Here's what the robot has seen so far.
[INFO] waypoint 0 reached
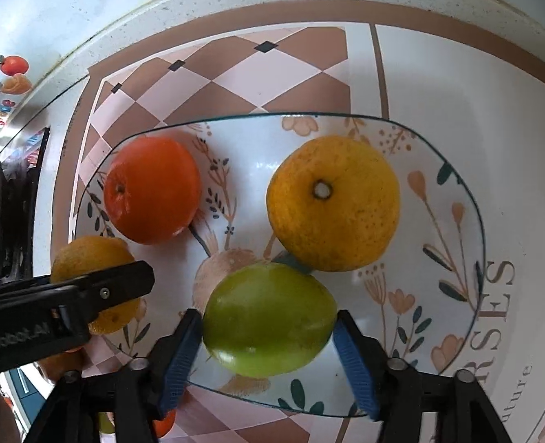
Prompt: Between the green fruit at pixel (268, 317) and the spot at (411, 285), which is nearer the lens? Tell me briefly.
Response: The green fruit at pixel (268, 317) is closer.

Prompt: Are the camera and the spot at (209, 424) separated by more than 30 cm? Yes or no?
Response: No

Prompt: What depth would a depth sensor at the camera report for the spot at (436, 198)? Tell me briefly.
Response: Around 11.1 cm.

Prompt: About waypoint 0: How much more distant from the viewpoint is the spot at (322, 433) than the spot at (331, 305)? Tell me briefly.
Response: Depth difference is 3.0 cm.

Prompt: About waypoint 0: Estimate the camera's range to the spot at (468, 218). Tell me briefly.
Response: Around 9.9 cm.

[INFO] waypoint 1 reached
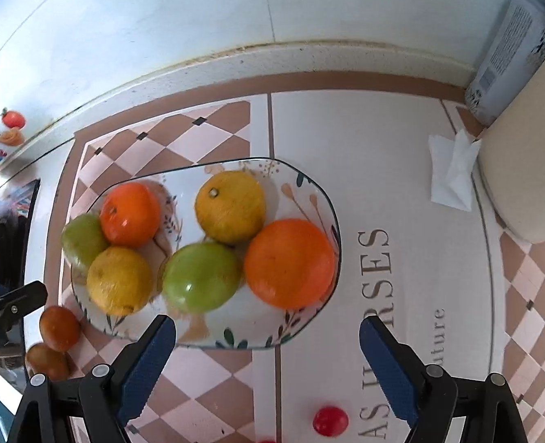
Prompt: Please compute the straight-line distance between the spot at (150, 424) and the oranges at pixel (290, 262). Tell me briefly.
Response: Looks like 23.8 cm.

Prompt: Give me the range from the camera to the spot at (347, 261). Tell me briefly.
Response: I'd estimate 21.3 cm.

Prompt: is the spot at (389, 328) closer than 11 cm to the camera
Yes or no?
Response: No

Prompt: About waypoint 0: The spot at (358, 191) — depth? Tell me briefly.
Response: Looks like 8.1 cm.

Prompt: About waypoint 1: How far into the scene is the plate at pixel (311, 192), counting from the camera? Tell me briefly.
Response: Approximately 20.7 cm.

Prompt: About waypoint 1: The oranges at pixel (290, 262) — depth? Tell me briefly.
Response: Close to 15.7 cm.

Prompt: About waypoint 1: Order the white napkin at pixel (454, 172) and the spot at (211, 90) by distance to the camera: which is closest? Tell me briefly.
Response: That would be the white napkin at pixel (454, 172).

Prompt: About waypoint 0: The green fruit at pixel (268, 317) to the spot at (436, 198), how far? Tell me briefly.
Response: roughly 10.2 cm

